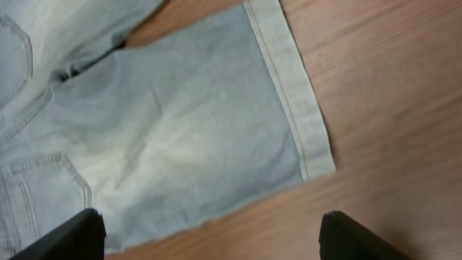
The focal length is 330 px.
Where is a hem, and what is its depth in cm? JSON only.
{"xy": [280, 53], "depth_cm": 34.6}
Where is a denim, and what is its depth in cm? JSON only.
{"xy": [156, 133], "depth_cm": 40.9}
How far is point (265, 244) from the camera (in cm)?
36.6
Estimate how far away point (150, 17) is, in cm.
40.4
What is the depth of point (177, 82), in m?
0.394
